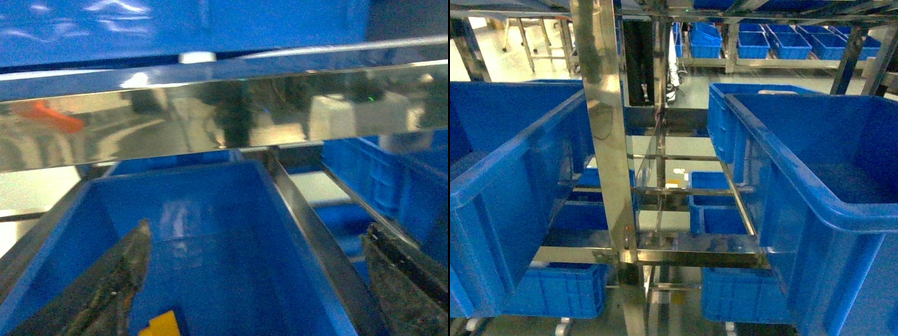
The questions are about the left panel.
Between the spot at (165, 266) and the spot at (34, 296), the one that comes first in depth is the spot at (34, 296).
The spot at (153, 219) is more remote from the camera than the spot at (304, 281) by 283 mm.
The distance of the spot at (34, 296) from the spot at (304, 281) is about 325 mm.
